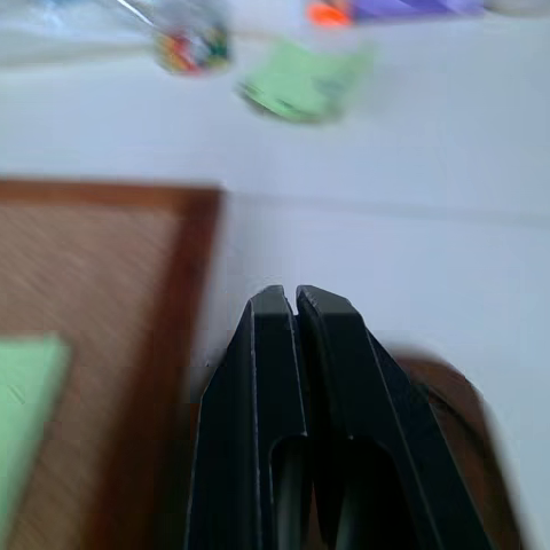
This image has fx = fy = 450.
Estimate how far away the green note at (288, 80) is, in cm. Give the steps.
True size ≈ 8.3 cm
Opposite edges: (247, 78), (357, 84)
Size in pixels = √((357 - 247)² + (84 - 78)²) = 110 px
Depth = focal length · true size / size in pixels = 450 · 8.3 / 110 = 34.0 cm
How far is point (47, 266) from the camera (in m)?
0.206
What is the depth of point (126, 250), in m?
0.210
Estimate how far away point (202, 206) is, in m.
0.232
